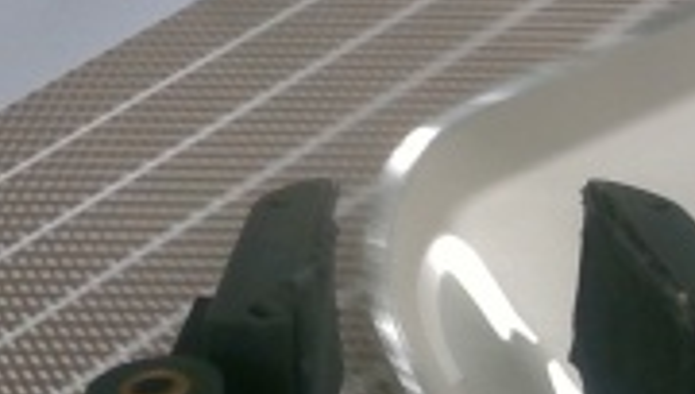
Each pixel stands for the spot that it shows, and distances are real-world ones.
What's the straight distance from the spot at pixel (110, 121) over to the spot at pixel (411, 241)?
about 5.7 cm
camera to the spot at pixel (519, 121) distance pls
about 14.5 cm
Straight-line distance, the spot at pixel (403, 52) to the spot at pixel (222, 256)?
about 5.0 cm
